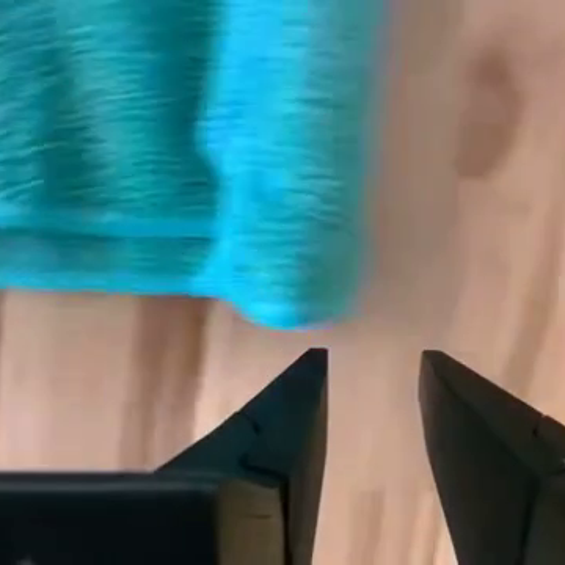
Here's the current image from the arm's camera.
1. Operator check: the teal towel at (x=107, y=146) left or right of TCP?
left
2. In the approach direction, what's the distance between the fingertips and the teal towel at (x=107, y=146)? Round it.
1 centimetre
